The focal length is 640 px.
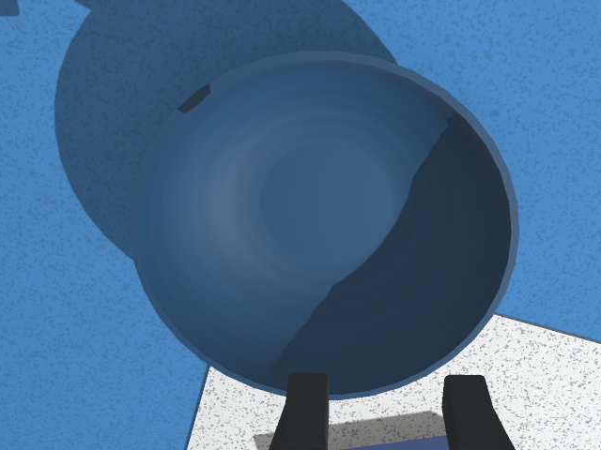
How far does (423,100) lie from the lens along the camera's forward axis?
0.236 metres

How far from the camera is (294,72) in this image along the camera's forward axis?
0.236 meters

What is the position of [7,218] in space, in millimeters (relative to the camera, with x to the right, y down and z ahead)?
(-134, -3, 300)

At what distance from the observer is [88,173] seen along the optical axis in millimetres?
287

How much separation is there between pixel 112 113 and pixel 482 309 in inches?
6.88

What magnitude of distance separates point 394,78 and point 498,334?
14.7cm

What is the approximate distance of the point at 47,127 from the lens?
0.917 feet

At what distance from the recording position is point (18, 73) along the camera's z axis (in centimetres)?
27.0

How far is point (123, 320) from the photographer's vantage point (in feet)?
1.049

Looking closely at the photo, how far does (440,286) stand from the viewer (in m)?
0.276

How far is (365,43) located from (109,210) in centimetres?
13.7

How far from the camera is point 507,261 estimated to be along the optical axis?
241 mm

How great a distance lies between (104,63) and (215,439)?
0.203 meters

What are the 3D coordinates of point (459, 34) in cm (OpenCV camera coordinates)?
(6.4, -7.6, 25.1)
